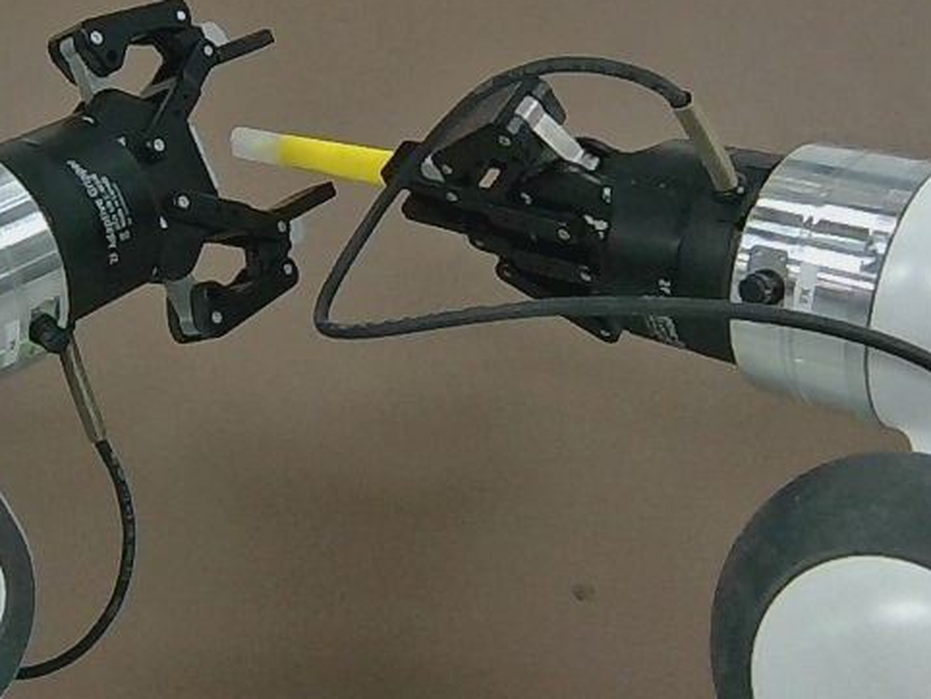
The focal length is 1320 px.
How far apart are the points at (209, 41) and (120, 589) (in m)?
0.422
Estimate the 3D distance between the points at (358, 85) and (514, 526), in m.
0.309
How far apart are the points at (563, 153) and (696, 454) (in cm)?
43.8
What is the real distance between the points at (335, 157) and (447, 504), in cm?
33.3
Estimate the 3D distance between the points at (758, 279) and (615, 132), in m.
0.486
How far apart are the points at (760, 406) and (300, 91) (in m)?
0.369
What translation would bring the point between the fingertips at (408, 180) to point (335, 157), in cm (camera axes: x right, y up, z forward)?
-3.3, 1.1, 2.1
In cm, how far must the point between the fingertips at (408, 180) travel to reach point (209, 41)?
10.8
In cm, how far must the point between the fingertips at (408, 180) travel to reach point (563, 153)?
11.3
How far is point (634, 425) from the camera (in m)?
0.859
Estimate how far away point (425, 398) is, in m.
0.862
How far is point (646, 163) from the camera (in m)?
0.473
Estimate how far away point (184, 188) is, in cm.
56.4
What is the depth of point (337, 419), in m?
0.863
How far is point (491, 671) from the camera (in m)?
0.845
